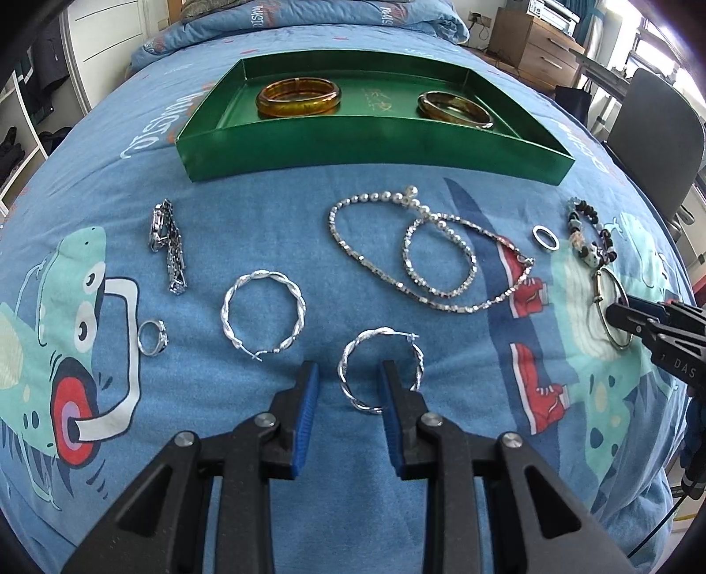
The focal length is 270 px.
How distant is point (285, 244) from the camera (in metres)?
0.129

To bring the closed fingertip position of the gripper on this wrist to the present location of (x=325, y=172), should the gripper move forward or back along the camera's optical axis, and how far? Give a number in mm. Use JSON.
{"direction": "forward", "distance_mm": 19}

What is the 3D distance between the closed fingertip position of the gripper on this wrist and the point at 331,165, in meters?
0.118

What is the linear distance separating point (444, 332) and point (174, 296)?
0.133m

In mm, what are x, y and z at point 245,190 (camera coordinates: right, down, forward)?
(-62, -64, 144)

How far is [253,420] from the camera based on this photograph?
73mm

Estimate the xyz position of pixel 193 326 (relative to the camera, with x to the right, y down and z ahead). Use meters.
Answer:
(-0.074, 0.014, 0.112)

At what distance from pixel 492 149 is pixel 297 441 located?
0.652 feet

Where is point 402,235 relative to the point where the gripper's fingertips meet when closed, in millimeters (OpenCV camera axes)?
(27, -66, 1)

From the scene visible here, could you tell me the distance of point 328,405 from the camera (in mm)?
101

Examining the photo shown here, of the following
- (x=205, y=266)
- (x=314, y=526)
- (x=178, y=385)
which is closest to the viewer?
(x=314, y=526)

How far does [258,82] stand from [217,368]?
31.1 cm

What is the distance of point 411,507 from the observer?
8.1cm

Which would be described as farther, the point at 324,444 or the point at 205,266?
the point at 205,266

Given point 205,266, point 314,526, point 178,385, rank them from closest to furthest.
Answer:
point 314,526
point 178,385
point 205,266

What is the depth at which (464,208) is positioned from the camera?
144 mm

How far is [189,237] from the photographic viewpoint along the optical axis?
13.1 centimetres

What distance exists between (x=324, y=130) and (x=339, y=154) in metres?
0.020

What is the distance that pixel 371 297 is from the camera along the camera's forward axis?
119mm

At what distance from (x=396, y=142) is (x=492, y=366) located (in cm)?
13.5

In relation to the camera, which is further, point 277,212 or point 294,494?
point 277,212

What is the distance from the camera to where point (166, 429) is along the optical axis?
0.090 m

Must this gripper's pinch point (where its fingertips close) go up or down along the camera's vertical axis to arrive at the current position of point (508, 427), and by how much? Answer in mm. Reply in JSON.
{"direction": "down", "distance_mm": 23}

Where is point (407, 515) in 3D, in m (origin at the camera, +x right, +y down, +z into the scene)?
(0.023, 0.086, 0.080)

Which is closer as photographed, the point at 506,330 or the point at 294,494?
the point at 294,494

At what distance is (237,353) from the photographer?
10.9cm

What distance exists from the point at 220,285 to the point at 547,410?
0.172 m
